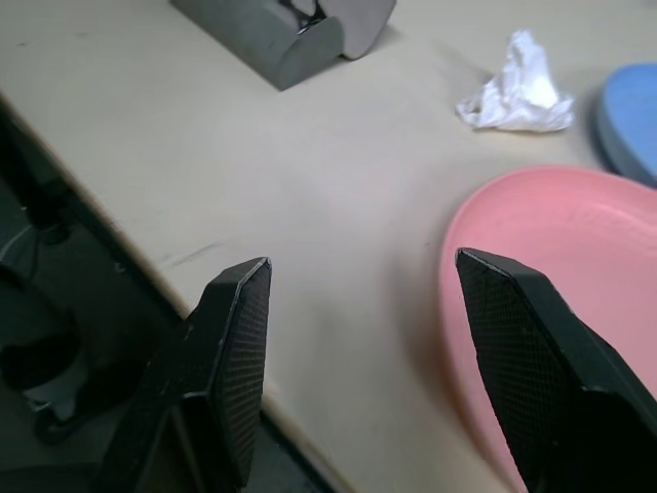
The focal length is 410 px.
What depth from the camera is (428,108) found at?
0.870 feet

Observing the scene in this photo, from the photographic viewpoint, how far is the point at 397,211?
207mm

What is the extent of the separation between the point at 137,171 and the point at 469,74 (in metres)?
0.24

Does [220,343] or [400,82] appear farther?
[400,82]

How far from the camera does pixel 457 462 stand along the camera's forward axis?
0.471 feet

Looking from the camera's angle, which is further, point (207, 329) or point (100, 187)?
point (100, 187)

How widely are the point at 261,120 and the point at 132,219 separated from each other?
0.09 m

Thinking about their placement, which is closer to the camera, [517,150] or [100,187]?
[100,187]

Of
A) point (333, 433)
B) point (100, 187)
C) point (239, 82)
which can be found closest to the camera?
point (333, 433)

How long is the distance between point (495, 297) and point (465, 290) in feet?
0.06

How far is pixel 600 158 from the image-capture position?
270 millimetres

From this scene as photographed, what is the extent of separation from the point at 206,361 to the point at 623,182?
0.25 metres

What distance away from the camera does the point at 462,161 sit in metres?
0.24

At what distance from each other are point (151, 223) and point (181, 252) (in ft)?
0.07

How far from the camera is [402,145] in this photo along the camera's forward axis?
23.8 cm

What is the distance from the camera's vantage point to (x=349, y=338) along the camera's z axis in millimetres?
163

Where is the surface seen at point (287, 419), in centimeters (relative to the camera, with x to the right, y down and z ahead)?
(-1.4, 6.2, 14.4)

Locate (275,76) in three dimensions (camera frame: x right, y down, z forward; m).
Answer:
(-0.030, -0.100, 0.238)

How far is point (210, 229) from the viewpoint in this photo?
0.18 meters

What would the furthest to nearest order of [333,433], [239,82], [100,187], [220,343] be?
1. [239,82]
2. [100,187]
3. [333,433]
4. [220,343]

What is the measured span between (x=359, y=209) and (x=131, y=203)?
4.21 inches

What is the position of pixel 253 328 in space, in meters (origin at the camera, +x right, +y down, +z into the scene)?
(-0.014, 0.016, 0.080)

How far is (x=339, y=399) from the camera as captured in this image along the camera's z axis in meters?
0.15
